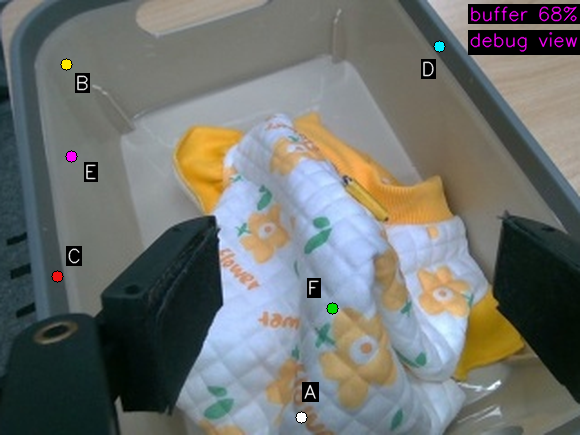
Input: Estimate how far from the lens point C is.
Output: 6 inches
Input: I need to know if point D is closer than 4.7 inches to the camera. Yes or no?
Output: no
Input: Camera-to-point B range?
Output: 9 inches
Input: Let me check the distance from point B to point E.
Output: 2 inches
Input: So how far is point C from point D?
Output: 8 inches
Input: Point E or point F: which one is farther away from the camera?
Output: point E
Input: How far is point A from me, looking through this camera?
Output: 5 inches
